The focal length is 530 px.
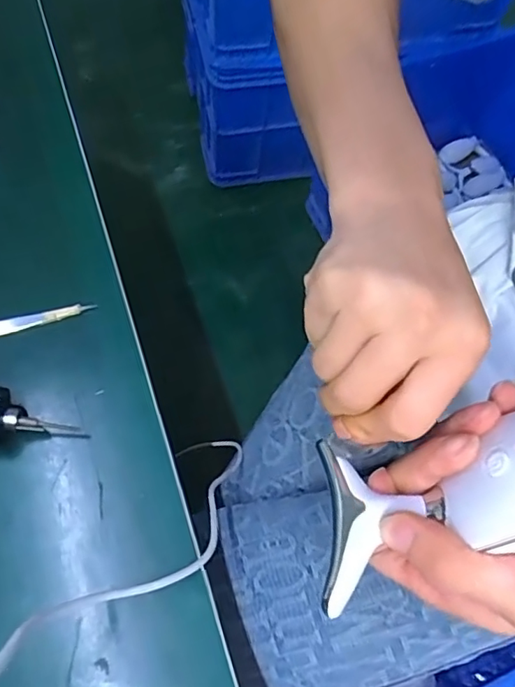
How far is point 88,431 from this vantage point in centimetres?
31.0

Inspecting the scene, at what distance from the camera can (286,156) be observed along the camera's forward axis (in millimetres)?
1255

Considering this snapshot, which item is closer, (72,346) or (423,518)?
(423,518)

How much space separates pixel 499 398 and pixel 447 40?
29.3 cm

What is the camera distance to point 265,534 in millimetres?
375

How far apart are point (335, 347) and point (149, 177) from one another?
46.73 inches

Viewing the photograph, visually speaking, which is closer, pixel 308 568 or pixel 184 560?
pixel 184 560

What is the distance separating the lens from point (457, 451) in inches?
8.83

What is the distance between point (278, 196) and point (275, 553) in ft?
3.597

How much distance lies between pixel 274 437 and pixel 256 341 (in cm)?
80.3

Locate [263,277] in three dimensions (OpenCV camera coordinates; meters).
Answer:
(0.012, -0.153, 1.225)

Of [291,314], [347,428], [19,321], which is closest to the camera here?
[347,428]

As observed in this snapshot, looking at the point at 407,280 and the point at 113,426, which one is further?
the point at 113,426

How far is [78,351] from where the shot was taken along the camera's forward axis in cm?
32.9

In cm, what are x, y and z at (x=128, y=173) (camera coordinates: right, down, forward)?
(-32.6, -42.7, 131.0)

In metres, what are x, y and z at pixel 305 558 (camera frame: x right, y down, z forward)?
(0.032, 0.146, 0.360)

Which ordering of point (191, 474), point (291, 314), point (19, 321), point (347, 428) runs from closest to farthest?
point (347, 428) → point (19, 321) → point (191, 474) → point (291, 314)

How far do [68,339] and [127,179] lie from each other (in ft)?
3.520

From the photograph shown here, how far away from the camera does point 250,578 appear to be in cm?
35.2

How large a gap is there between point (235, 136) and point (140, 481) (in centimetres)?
102.1

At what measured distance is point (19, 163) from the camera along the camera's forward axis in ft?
1.352

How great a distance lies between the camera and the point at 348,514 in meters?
0.240

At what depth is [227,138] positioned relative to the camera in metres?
1.169
